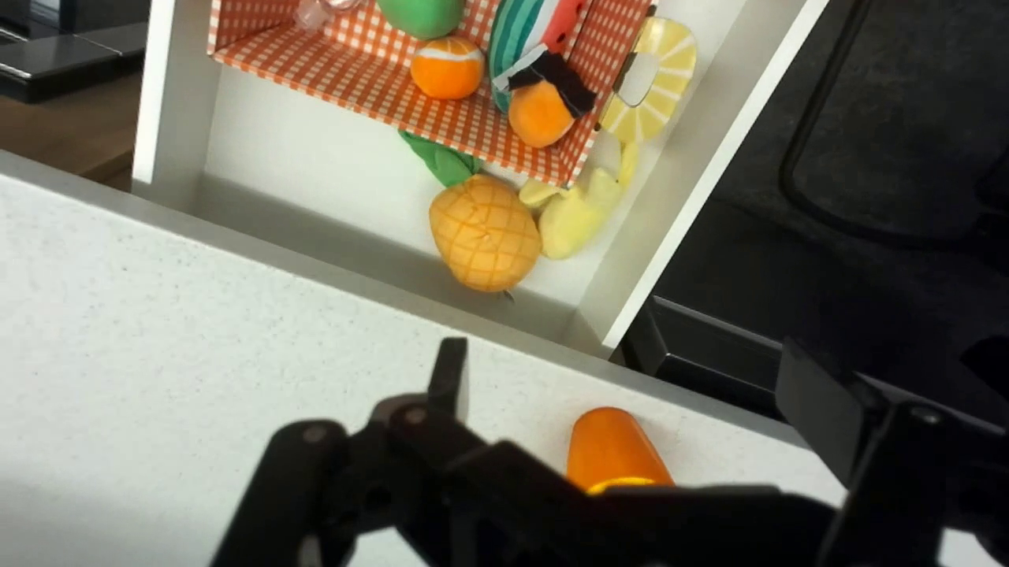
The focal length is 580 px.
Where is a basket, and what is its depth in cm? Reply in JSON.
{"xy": [370, 90], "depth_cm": 40.7}
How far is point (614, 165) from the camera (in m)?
0.47
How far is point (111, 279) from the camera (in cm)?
38.0
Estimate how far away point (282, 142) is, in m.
0.50
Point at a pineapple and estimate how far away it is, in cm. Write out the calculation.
Location: (485, 233)
Edge pixels: (460, 183), (512, 287)
Apparent size = √((512 - 460)² + (287 - 183)²) = 116 px
Physical size ≈ 9.5 cm
Distance from the camera = focal length × physical size / apparent size = 580 × 9.5 / 116 = 47.5 cm
